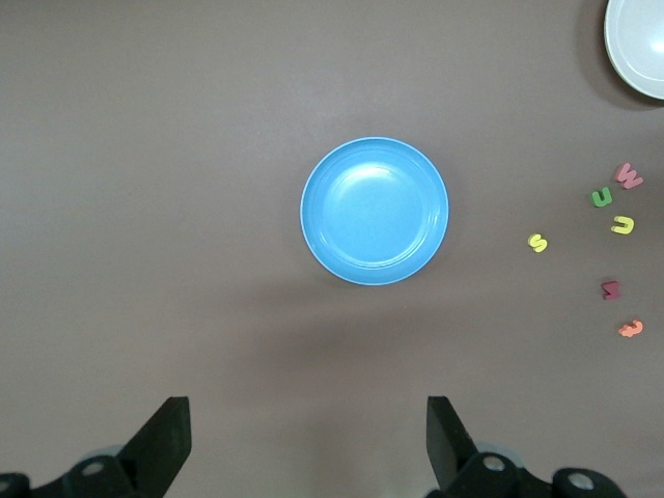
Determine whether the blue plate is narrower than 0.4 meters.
yes

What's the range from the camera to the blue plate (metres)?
0.554 meters

